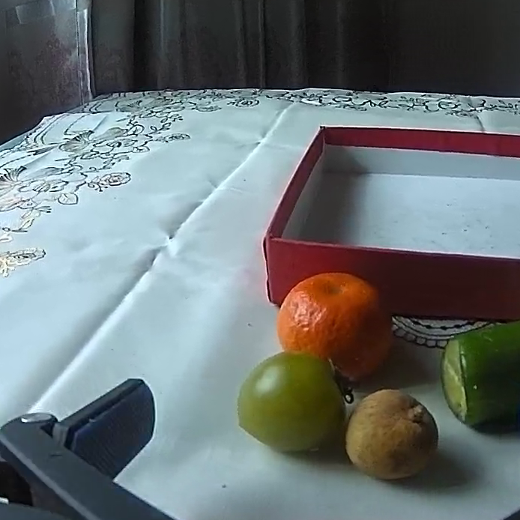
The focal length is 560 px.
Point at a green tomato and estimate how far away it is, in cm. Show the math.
Pixel: (290, 401)
Endpoints: (237, 402), (345, 402)
Span in the image = 345 - 237 = 108 px
Physical span ≈ 3.4 cm
Distance from the camera = focal length × physical span / span in the image = 560 × 3.4 / 108 = 17.6 cm
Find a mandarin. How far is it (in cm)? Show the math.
Pixel: (332, 317)
Endpoints: (285, 297), (390, 344)
Span in the image = √((390 - 285)² + (344 - 297)²) = 115 px
Physical span ≈ 4.4 cm
Distance from the camera = focal length × physical span / span in the image = 560 × 4.4 / 115 = 21.4 cm
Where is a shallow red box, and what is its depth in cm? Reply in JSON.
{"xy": [461, 225], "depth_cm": 33.0}
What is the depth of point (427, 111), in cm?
58.8
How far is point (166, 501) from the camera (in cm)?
15.2
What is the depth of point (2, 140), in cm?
75.6
